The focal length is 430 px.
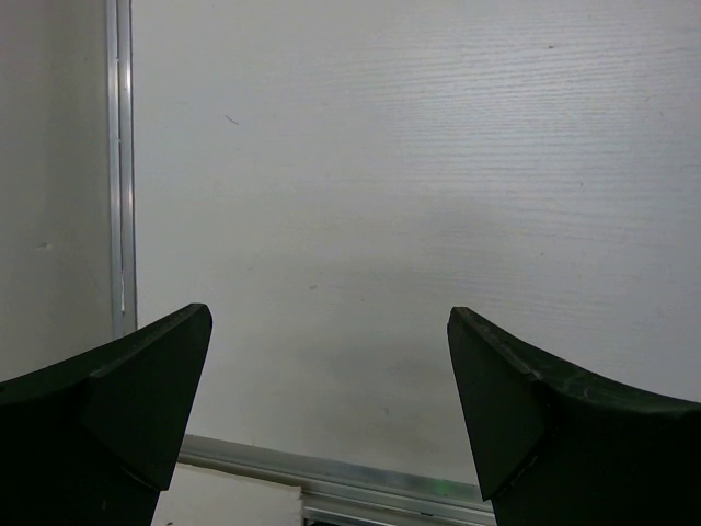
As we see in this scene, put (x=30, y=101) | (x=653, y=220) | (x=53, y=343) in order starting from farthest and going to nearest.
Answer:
(x=53, y=343) > (x=30, y=101) > (x=653, y=220)

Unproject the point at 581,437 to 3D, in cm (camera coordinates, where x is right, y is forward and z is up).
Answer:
(3.7, 6.5, -2.6)

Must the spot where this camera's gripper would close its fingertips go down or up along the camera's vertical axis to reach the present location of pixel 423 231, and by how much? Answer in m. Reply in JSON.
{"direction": "up", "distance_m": 0.041}

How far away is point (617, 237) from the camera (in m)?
0.262

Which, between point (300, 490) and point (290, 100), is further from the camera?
point (300, 490)

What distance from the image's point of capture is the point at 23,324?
33.5 cm

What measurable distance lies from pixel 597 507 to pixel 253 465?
0.335m

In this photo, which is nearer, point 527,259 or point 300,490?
point 527,259

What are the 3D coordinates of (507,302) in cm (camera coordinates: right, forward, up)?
(10.9, 28.3, -2.4)

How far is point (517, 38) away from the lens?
0.264 meters

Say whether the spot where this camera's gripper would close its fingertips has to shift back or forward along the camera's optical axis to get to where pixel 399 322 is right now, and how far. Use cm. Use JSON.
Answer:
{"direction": "forward", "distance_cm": 15.4}

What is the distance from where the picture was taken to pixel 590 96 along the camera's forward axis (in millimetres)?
257

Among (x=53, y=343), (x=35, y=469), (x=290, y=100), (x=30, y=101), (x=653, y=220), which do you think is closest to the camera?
(x=35, y=469)

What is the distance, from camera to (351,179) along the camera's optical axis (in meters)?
0.301

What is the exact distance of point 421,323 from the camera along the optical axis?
0.982ft

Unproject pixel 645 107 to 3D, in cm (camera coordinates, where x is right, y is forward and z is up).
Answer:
(17.9, 25.0, 9.4)

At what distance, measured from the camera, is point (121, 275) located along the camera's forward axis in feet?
1.264

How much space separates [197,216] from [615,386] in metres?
0.311

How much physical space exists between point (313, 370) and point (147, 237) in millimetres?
175

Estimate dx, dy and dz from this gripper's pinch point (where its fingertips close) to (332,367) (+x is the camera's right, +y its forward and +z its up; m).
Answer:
(-0.002, 0.171, -0.058)

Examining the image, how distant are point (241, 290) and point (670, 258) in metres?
0.287

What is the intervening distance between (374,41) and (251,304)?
0.207m

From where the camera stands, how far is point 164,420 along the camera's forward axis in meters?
0.115

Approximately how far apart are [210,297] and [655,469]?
0.322 meters

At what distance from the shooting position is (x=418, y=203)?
0.291 metres

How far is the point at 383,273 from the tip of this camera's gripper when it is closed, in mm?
157

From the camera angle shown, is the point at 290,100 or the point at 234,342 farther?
the point at 234,342
